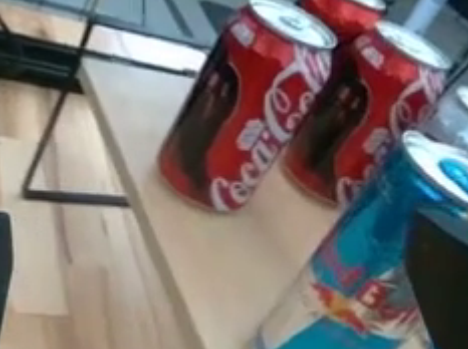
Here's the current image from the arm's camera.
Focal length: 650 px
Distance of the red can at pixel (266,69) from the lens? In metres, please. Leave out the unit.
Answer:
0.347
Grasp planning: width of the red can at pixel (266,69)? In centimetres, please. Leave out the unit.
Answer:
6.1
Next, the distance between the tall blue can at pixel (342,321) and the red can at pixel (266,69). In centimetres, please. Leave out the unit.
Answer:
13.7
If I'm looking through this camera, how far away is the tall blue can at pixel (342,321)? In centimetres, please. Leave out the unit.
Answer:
26.7
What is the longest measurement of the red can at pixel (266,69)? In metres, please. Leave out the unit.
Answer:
0.126
